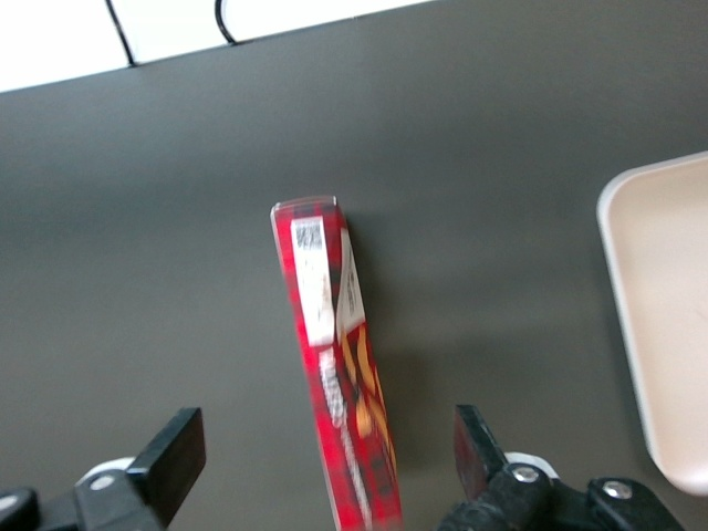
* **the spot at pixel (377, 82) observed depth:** 358 mm
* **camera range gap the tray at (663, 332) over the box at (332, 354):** 109 mm
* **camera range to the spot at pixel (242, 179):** 362 mm
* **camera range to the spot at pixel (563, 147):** 355 mm
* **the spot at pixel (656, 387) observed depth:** 357 mm
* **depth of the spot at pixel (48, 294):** 368 mm
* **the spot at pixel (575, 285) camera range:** 357 mm
